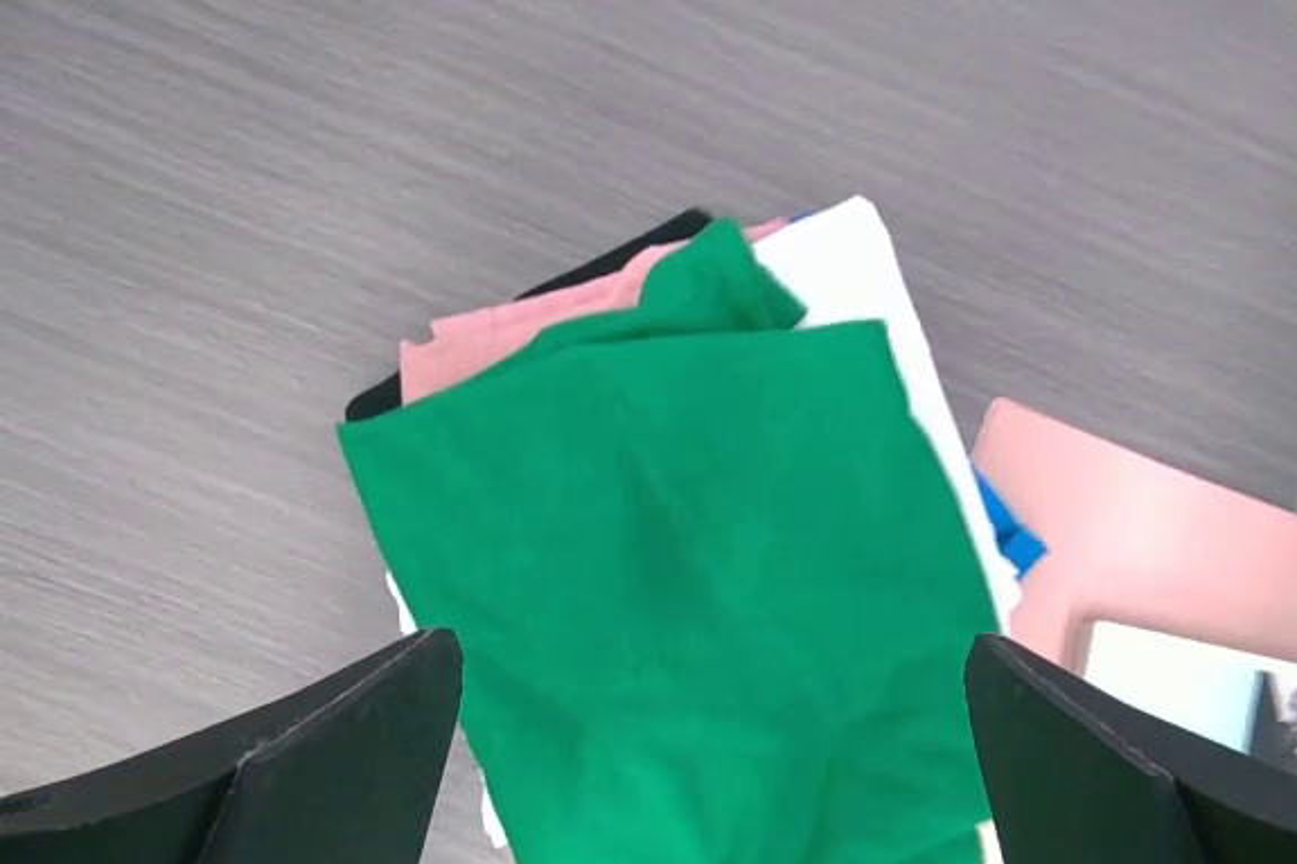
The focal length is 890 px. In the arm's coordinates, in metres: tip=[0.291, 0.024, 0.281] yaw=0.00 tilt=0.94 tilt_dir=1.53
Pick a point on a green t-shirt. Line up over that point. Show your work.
Green t-shirt: at (680, 524)
Where the gripper would land: (689, 619)
Gap right in the image ≈ -0.004 m
Gap up in the image ≈ 0.033 m
Image right, in the arm's axes = (cos(yaw), sin(yaw)) = (cos(0.00), sin(0.00)) = (1.000, 0.000)
Image up, in the arm's axes = (-sin(yaw), cos(yaw)) = (0.000, 1.000)
Move = gap right · image right + gap up · image up = -0.004 · (1.000, 0.000) + 0.033 · (0.000, 1.000) = (-0.004, 0.033) m
New position = tip + move = (0.291, 0.024) + (-0.004, 0.033) = (0.287, 0.057) m
Length of the move = √((-0.004)² + 0.033²) = 0.033 m
Lined up to begin with (within 0.02 m)? 0.033 ≥ 0.02, so no
